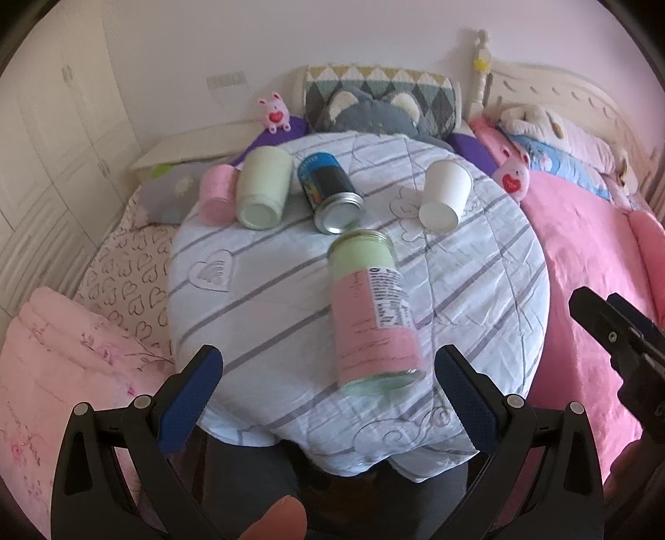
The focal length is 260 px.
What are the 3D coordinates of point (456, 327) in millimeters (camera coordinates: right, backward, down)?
(127, -225, 53)

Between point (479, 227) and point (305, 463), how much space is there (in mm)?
495

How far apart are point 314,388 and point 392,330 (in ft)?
0.295

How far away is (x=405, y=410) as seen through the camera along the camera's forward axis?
0.187 meters

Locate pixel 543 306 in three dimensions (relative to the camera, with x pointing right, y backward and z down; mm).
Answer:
(267, -231, 41)

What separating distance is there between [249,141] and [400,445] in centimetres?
127.1

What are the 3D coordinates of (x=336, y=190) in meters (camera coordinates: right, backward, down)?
(0.010, -0.277, -0.093)

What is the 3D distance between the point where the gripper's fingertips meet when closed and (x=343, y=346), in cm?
5.4

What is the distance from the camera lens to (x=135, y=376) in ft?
1.511

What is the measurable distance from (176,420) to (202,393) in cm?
2.2

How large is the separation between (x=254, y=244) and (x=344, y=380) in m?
0.206

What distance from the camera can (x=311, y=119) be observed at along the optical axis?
981 mm

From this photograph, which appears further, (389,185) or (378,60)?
(378,60)

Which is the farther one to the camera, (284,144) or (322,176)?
(284,144)

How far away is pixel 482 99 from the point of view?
857mm

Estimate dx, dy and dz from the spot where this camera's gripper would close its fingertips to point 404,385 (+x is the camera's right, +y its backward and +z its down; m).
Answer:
(0.061, -0.050, 0.053)

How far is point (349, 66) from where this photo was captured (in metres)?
0.875

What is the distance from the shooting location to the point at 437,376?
0.104 meters

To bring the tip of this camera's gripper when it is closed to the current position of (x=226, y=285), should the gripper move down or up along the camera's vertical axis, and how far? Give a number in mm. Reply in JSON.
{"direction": "up", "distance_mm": 22}

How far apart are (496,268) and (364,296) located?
0.199m

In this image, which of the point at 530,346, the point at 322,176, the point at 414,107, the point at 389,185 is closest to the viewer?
the point at 530,346

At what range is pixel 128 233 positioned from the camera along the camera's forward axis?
3.366 ft

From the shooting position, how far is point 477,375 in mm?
78

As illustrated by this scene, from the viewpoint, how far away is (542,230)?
20.32 inches

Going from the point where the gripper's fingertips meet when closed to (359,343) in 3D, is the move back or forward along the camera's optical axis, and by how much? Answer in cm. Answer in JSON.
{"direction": "forward", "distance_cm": 4.0}

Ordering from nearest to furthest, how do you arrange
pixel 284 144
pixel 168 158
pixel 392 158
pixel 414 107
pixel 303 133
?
pixel 392 158
pixel 284 144
pixel 414 107
pixel 303 133
pixel 168 158

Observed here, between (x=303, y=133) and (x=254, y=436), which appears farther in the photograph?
(x=303, y=133)
